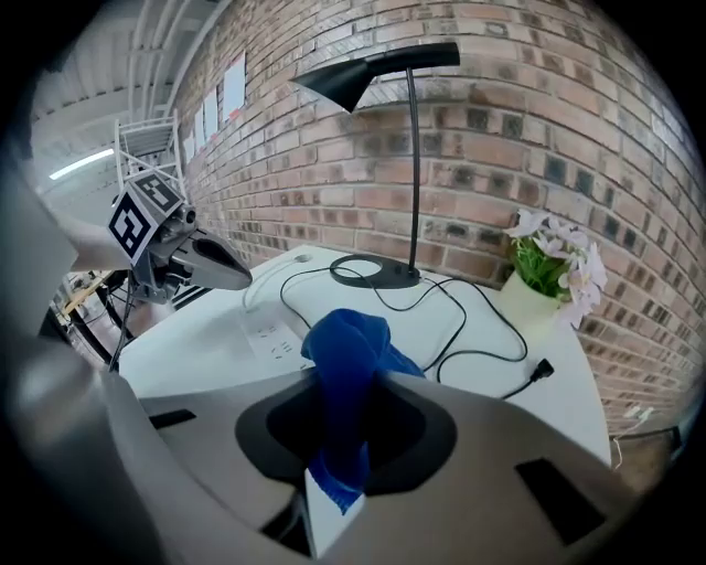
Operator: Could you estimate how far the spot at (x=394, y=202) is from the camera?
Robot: 364 mm.
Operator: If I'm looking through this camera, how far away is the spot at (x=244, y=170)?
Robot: 571 mm.
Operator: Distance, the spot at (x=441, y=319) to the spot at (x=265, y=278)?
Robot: 393 mm.
